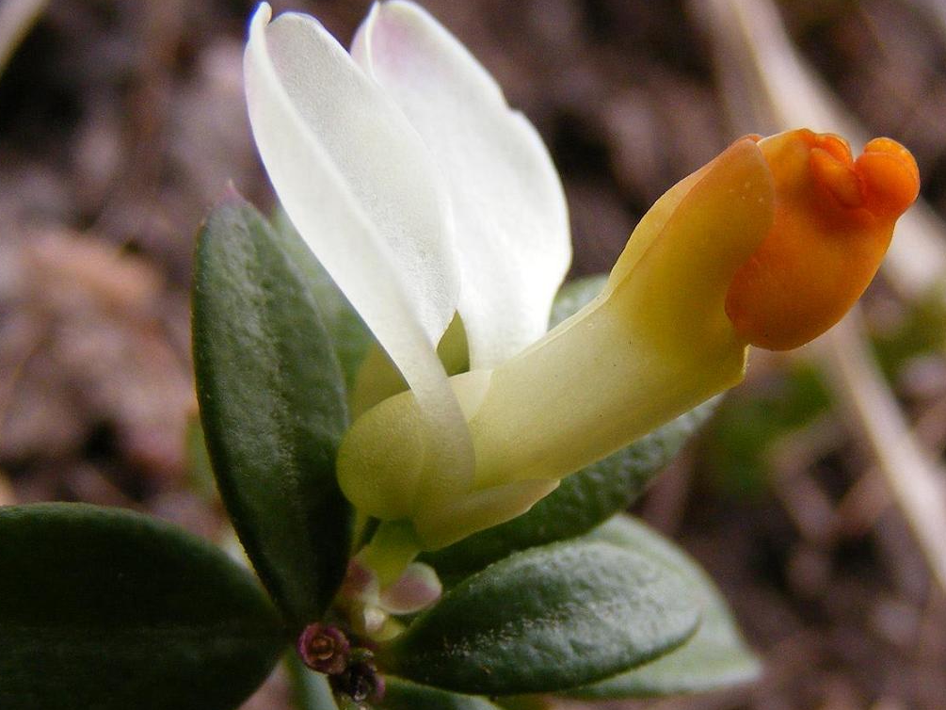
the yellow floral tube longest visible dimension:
19 mm
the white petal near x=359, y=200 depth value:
49 mm
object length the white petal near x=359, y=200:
15 mm
